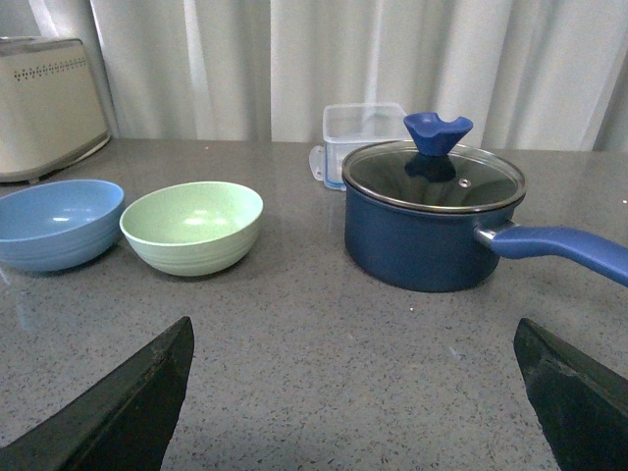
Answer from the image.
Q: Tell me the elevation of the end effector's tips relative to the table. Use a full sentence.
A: The fingertips are 15.5 centimetres off the table.
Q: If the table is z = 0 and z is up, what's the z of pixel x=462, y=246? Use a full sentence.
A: Relative to the table, the height of pixel x=462, y=246 is 5.4 centimetres.
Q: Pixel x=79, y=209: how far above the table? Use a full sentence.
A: Pixel x=79, y=209 is 2.6 centimetres above the table.
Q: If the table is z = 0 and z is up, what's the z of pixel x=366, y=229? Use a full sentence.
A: Measured up from the table, pixel x=366, y=229 is at 5.1 centimetres.
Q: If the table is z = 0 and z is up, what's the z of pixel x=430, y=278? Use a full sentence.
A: Pixel x=430, y=278 is 1.8 centimetres above the table.
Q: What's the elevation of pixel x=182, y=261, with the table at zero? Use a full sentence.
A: Measured up from the table, pixel x=182, y=261 is at 3.7 centimetres.
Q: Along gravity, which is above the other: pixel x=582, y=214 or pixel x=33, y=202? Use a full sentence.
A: Of pixel x=582, y=214 and pixel x=33, y=202, pixel x=33, y=202 is higher.
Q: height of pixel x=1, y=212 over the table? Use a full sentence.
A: Measured up from the table, pixel x=1, y=212 is at 4.7 centimetres.
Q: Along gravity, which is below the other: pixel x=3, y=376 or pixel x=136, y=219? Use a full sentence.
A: The one that's lower is pixel x=3, y=376.
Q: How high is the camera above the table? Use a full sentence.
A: The lens's height over the table is 22.6 centimetres.
